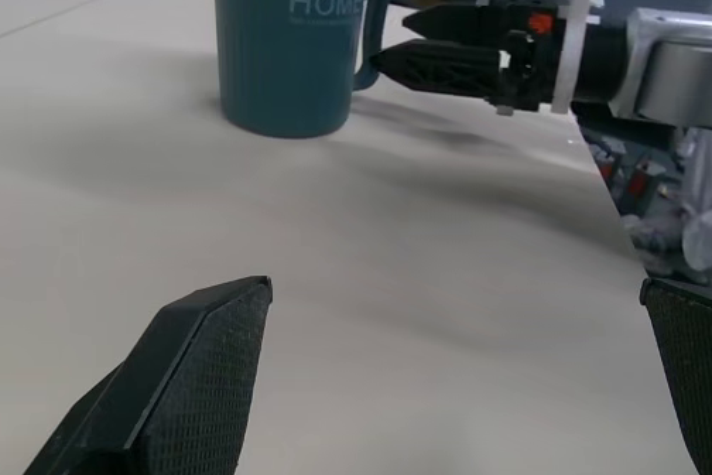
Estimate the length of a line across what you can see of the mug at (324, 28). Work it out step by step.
Real size ≈ 9.3 cm
Edges: (216, 28), (383, 28)
Size in the image = 383 - 216 = 167 px
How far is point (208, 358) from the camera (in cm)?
7.3
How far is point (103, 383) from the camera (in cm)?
6.5
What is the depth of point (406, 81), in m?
0.327
